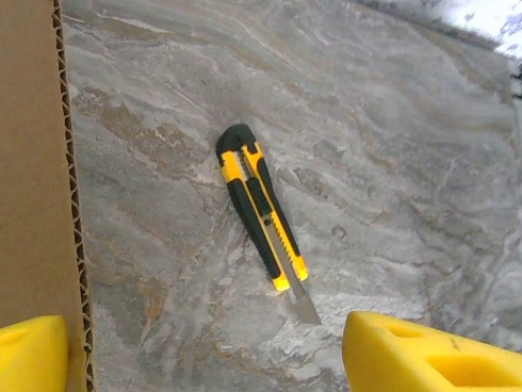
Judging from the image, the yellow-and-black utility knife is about 0.172 meters long.
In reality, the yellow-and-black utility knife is 0.033 meters wide.
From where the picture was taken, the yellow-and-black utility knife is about 0.360 meters away.
